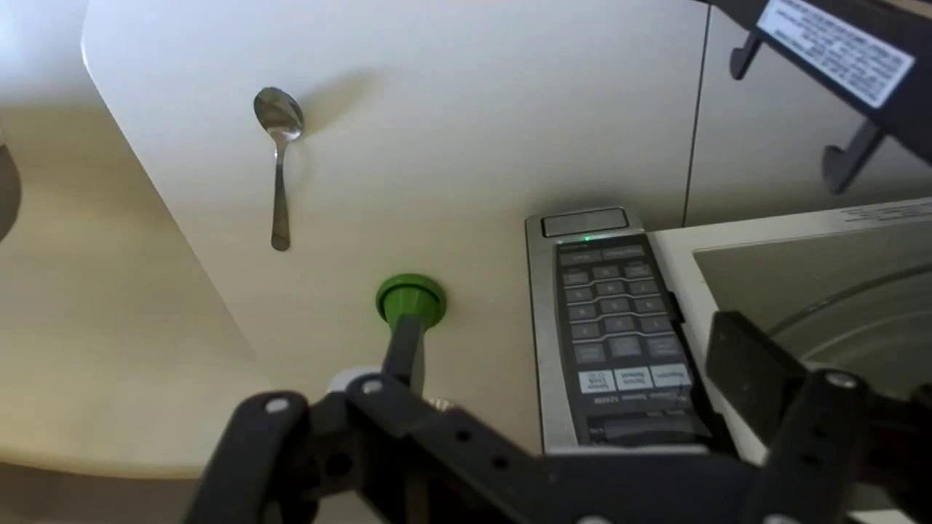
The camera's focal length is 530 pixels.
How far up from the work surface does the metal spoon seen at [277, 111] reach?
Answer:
about 15 millimetres
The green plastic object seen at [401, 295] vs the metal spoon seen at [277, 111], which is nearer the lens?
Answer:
the metal spoon
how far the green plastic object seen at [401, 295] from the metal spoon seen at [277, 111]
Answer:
about 199 millimetres
